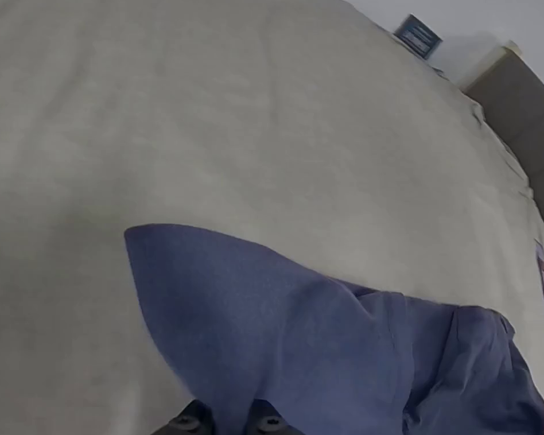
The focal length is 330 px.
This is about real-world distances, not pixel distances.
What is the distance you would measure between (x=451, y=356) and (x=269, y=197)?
0.678 ft

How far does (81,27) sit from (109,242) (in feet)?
0.772

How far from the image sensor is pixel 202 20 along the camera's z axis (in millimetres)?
354

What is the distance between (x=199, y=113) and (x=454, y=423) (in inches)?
13.44

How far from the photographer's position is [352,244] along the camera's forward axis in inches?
11.18

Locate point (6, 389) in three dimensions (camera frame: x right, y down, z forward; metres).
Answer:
(-0.128, 0.081, 0.105)

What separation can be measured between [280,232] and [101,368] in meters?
0.156

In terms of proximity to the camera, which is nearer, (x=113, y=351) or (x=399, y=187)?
(x=113, y=351)

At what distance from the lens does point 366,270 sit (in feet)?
0.911

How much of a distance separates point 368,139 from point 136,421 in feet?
1.267

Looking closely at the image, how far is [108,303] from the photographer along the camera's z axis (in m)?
0.156

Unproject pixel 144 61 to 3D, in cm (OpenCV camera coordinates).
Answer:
(-11.1, -14.7, 26.4)

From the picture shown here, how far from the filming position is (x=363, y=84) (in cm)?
50.1

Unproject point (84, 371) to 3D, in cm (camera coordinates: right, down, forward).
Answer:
(-9.4, 7.7, 13.2)

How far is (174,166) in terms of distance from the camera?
0.734ft

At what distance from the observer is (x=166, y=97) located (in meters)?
0.254

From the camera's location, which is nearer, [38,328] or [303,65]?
[38,328]

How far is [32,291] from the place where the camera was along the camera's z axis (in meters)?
0.137

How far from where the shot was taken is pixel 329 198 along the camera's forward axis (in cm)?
29.6

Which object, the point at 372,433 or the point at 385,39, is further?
the point at 385,39

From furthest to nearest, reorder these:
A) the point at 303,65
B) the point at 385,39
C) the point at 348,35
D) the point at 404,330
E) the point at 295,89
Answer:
the point at 385,39
the point at 348,35
the point at 303,65
the point at 295,89
the point at 404,330

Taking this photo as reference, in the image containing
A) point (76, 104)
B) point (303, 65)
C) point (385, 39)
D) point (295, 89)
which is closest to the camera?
point (76, 104)

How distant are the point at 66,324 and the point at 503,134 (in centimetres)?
126.0
